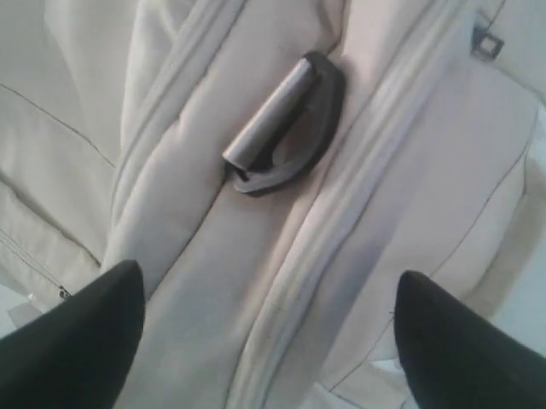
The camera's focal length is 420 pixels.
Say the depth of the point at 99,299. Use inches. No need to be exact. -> 4 in
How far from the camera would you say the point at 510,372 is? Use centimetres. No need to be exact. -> 7 cm
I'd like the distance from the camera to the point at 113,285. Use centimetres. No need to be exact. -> 10 cm
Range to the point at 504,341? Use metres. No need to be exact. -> 0.08 m
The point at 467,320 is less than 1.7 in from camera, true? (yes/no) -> no
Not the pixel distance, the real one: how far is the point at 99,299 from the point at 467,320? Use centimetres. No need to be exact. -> 8 cm
